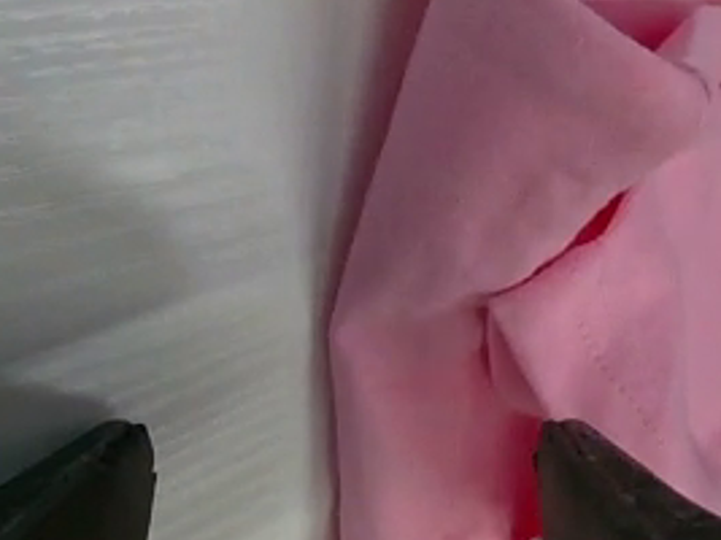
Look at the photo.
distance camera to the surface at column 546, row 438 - 5.3 in.
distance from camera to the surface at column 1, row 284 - 5.0 in.
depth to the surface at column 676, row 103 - 5.6 in.
